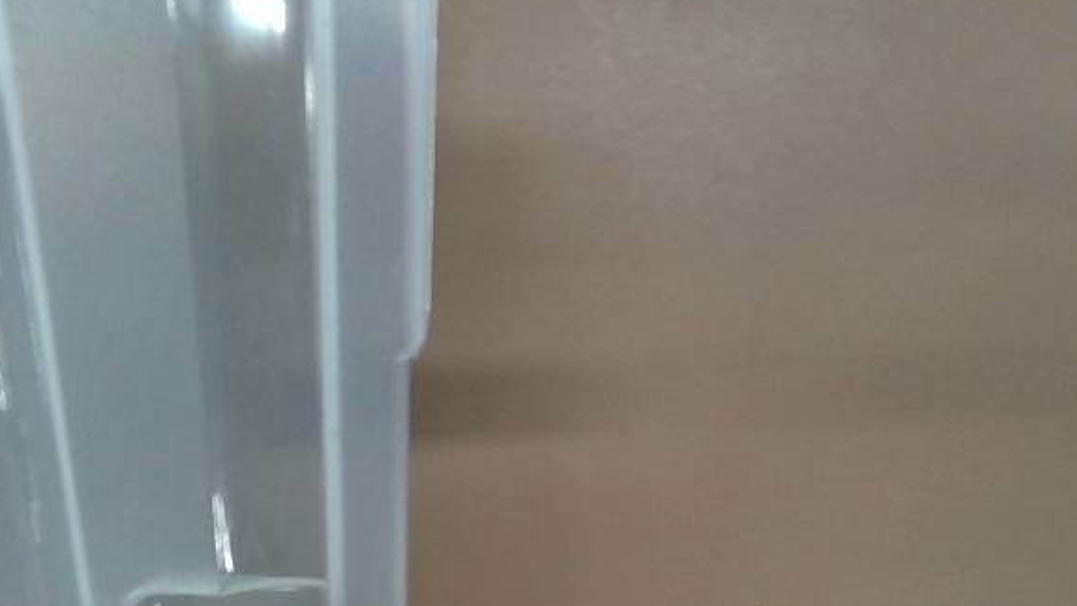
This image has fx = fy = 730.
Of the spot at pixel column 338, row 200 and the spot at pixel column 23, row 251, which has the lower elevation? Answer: The spot at pixel column 23, row 251.
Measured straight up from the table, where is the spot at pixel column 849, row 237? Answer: 0.0 cm.
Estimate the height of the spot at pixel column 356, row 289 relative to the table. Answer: 13.9 cm.
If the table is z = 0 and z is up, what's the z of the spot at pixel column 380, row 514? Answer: 14.2 cm.
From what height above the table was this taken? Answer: 29.7 cm.
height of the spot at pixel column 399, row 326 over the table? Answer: 14.1 cm.
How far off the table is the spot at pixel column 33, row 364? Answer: 2.3 cm.
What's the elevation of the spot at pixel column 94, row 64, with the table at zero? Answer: 1.9 cm.
